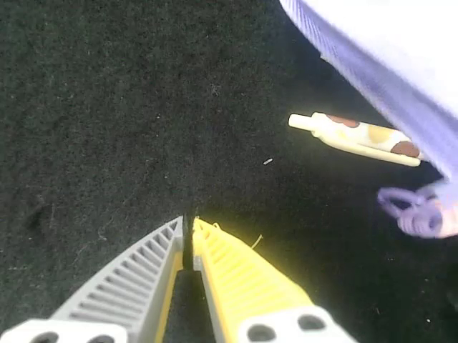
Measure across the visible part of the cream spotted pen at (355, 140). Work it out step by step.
Physical size ~ 1.4 cm
Edge pixels: (353, 153), (360, 122)
Apparent size = sqrt((360 - 353)**2 + (153 - 122)**2) = 32 px
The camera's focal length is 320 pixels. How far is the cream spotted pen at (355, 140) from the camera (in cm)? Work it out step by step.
Depth = focal length * physical size / apparent size = 320 * 1.4 / 32 = 14.0 cm
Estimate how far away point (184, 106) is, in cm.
15.2
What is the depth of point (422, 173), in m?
0.15
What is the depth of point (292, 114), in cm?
15.3
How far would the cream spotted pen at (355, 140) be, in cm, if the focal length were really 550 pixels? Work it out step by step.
Depth = focal length * physical size / apparent size = 550 * 1.4 / 32 = 24.1 cm
